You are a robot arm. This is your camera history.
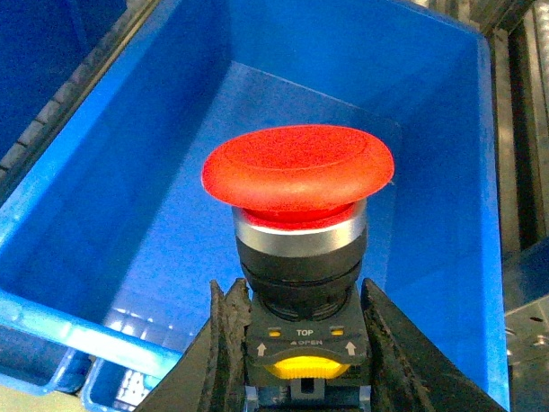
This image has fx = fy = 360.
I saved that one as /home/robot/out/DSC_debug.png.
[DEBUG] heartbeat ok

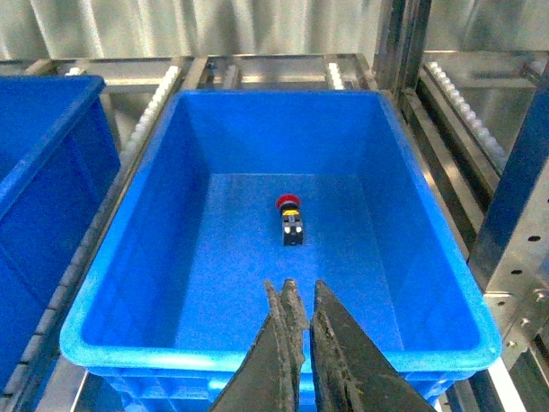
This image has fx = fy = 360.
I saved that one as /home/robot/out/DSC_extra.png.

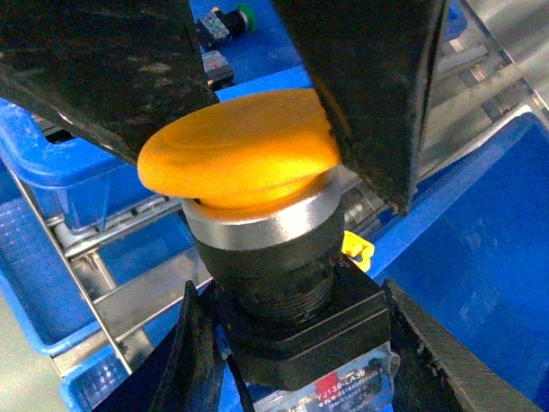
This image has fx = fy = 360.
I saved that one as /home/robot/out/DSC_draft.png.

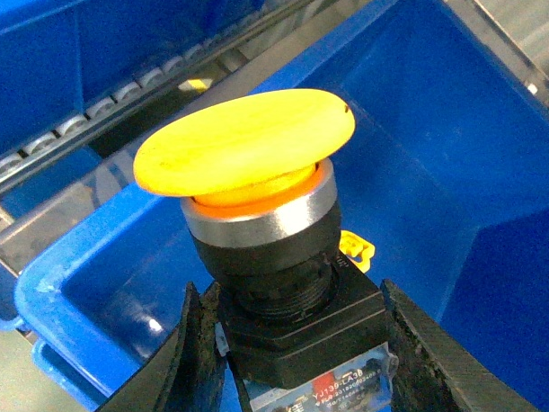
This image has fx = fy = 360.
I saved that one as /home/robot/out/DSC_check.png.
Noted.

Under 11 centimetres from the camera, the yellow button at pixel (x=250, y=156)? Yes.
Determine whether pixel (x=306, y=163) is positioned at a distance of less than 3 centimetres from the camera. No.
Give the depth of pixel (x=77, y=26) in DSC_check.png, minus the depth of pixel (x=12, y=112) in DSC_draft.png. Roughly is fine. 8 centimetres.
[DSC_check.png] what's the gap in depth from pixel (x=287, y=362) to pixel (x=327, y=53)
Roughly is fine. 21 centimetres.
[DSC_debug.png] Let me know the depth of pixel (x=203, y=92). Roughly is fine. 51 centimetres.
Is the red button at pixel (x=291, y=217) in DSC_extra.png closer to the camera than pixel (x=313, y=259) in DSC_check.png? No.
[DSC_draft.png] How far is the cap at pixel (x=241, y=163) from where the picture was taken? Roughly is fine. 6 centimetres.
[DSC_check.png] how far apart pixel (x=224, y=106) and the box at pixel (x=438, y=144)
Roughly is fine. 49 centimetres.
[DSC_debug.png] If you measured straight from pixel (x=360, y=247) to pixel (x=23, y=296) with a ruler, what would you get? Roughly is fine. 25 centimetres.
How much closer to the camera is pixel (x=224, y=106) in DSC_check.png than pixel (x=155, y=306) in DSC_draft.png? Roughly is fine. 22 centimetres.
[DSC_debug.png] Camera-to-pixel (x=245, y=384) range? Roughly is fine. 8 centimetres.
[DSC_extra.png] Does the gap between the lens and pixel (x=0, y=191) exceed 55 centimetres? No.
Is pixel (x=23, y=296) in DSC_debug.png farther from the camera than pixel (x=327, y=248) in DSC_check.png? Yes.
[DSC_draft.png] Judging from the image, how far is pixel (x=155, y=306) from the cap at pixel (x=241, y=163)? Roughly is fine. 29 centimetres.
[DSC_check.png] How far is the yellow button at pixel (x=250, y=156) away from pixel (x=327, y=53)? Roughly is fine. 26 centimetres.
